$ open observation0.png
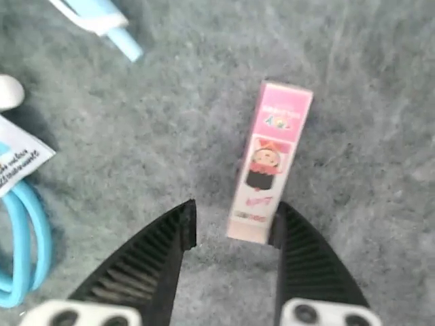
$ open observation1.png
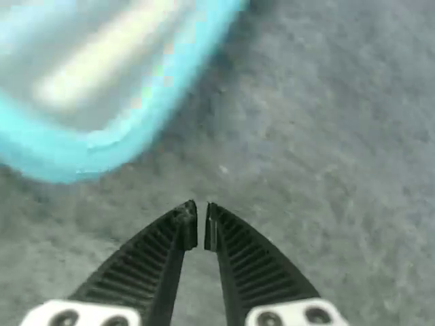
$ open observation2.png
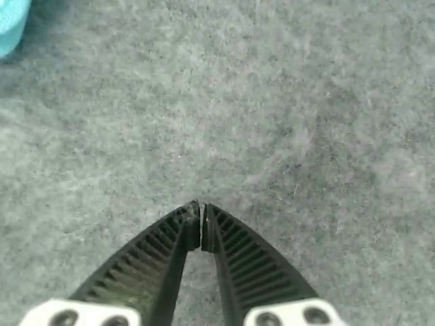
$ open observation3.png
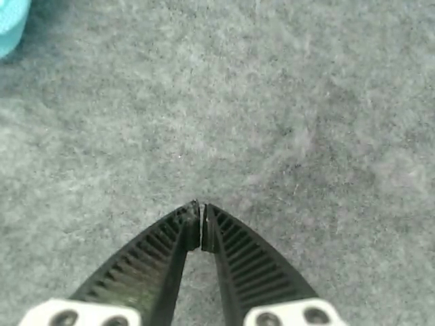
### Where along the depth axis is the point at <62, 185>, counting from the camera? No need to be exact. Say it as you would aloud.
Thirteen centimetres

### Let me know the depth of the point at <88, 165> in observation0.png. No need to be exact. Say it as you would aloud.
Twelve centimetres

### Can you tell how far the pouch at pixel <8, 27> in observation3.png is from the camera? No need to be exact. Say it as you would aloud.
Thirteen centimetres

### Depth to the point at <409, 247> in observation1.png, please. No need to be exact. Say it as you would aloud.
Eighteen centimetres

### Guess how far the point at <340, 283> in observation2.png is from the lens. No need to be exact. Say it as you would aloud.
Fifteen centimetres

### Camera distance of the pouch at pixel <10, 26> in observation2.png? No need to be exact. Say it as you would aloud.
Thirteen centimetres

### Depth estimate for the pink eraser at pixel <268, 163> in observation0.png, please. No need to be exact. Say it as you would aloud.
Eleven centimetres

